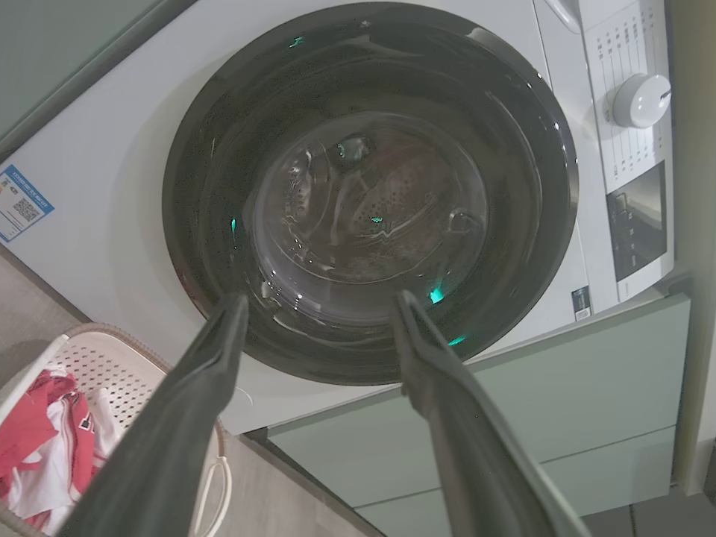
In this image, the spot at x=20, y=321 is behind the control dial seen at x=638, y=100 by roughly 0.09 metres.
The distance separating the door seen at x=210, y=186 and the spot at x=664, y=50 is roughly 0.49 metres.
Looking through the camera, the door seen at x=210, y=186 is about 0.40 metres away.
